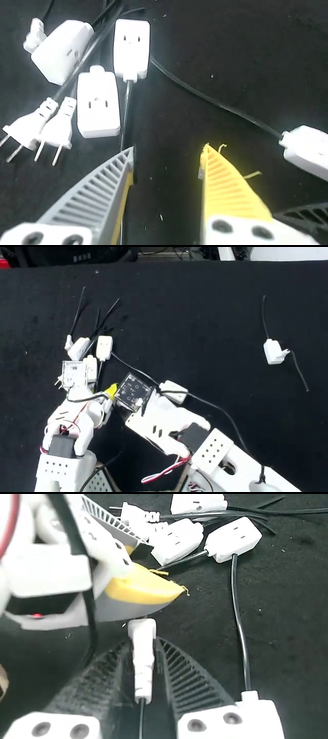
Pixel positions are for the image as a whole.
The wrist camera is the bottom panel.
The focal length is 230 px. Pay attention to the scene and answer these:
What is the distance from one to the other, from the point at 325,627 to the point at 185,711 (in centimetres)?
20.7

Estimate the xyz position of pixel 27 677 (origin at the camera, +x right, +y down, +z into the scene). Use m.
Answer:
(-0.103, 0.050, 0.180)

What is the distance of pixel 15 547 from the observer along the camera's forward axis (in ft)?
0.239

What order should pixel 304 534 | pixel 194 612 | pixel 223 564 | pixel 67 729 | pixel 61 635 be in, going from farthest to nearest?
pixel 304 534, pixel 223 564, pixel 194 612, pixel 61 635, pixel 67 729

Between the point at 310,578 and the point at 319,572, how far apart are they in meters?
0.015

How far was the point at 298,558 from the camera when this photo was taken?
249 mm

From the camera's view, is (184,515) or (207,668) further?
(184,515)

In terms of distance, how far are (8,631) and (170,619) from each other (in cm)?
13.5

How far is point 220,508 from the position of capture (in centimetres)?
23.7

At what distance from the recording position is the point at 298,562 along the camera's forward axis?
9.75 inches

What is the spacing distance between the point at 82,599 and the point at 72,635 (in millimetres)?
114

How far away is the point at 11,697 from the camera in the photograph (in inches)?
6.86

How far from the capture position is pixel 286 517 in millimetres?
270

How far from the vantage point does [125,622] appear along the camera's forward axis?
20.5 centimetres

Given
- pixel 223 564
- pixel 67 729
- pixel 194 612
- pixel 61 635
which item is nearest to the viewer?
pixel 67 729

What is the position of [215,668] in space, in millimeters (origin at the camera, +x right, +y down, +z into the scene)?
(46, 47, 198)

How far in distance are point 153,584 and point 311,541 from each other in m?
0.235

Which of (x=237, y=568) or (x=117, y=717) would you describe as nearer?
(x=117, y=717)

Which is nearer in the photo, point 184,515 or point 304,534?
point 184,515

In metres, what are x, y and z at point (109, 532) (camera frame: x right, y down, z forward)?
(-0.030, -0.047, 0.135)

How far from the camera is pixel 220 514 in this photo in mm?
240

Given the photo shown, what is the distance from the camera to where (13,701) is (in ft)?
0.568

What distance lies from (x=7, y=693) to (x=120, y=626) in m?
0.098
